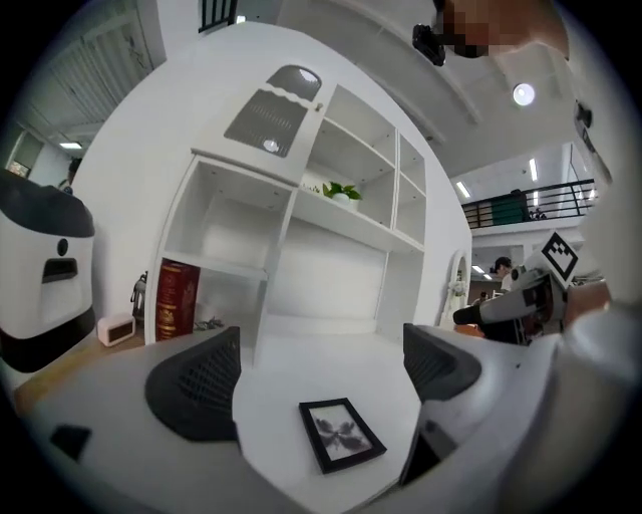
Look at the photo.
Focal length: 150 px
which is nearer, the spot at pixel (339, 248) or the spot at pixel (311, 381)
Use a full sentence.
Weighing the spot at pixel (339, 248) against the spot at pixel (311, 381) for camera distance, the nearer is the spot at pixel (311, 381).

Quick one: depth of the spot at pixel (372, 152)? In centimeters, please. Use a full sentence.
Measured from the camera, the spot at pixel (372, 152) is 53.9 centimetres away.

Going by depth from the camera, is the spot at pixel (354, 300) the nearer one relative to the spot at pixel (278, 271)? Return a boolean.
False

From this vantage point, how far off is the spot at pixel (278, 322)? In centimeters, please. Use a full sentence.
Measured from the camera, the spot at pixel (278, 322) is 57.4 centimetres away.

Would the spot at pixel (377, 123) be more than 100 centimetres from the camera in this shot? Return a boolean.
False

How far does the spot at pixel (278, 322) sit from the spot at pixel (372, 152)? In centimeters, please. Reply in plain English.
Straight-line distance, the spot at pixel (372, 152) to the spot at pixel (278, 322): 80.2 centimetres.

